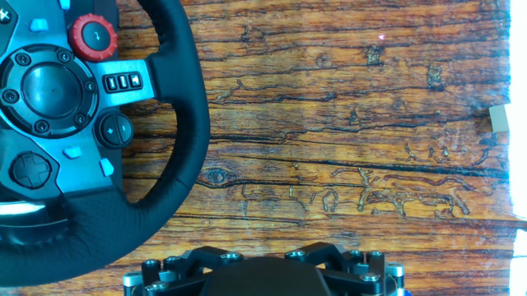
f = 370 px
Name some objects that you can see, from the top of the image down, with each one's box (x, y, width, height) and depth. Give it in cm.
black racing steering wheel: [0, 0, 210, 287], 28.9 cm
small grey block: [489, 105, 21, 27], 43.5 cm

